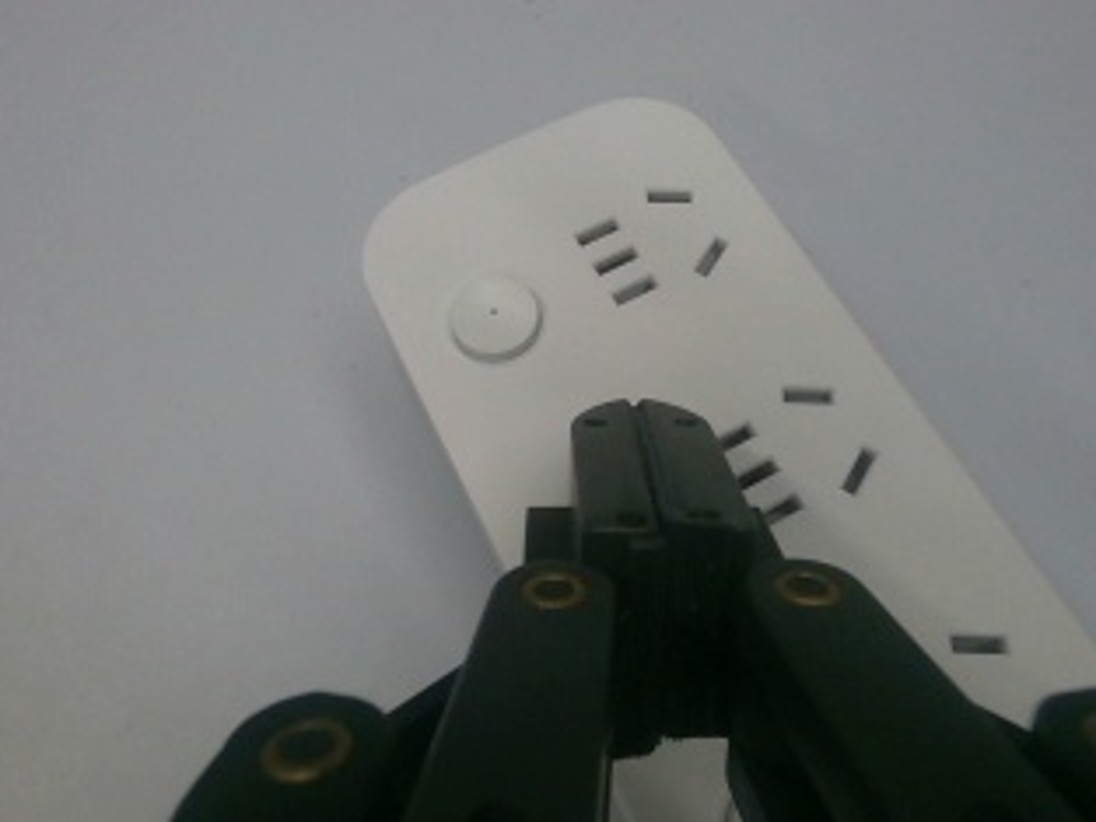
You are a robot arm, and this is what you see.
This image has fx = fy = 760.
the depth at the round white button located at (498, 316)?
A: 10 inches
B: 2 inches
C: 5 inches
C

